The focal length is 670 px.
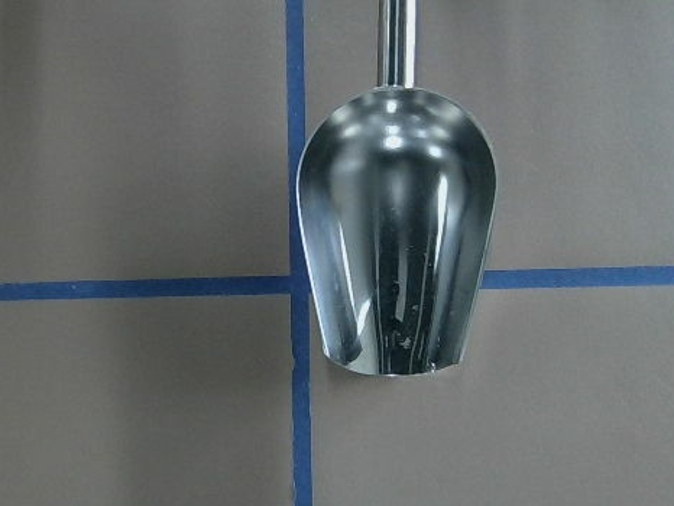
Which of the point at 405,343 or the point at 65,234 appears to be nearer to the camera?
the point at 405,343

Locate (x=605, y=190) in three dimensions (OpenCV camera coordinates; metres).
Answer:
(0.143, -0.034, 0.363)

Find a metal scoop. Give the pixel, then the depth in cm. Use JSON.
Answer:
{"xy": [398, 224], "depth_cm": 33.3}

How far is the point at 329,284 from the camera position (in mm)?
340

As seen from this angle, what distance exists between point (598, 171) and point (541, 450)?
0.150m

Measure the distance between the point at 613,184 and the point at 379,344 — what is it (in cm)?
15.2

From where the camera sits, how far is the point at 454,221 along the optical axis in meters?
0.330

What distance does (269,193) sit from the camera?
37.0cm

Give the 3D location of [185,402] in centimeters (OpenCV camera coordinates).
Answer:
(-8.3, 8.2, 36.6)

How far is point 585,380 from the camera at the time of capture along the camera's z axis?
0.359 m

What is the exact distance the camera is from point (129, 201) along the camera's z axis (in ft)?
1.221

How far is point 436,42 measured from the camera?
37.0 cm

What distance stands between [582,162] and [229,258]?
19.8 centimetres

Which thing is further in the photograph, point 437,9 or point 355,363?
point 437,9

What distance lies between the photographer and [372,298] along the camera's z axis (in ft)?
1.117

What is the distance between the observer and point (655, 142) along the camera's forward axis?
0.364 meters

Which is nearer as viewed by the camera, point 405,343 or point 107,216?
point 405,343

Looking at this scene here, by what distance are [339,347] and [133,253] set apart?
127mm
